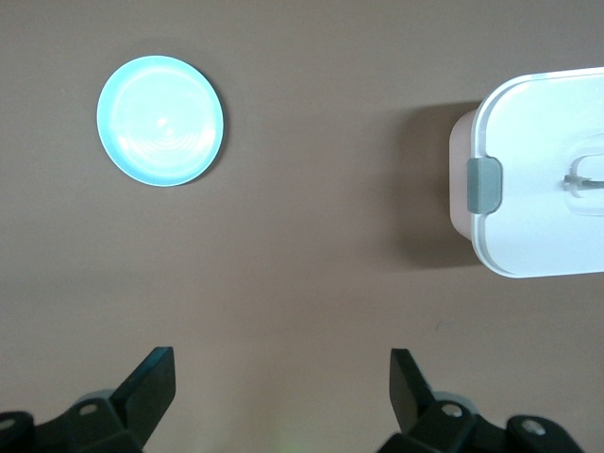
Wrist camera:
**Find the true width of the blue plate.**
approximately 18.8 centimeters

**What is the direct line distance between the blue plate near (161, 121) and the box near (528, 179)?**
approximately 50.1 centimeters

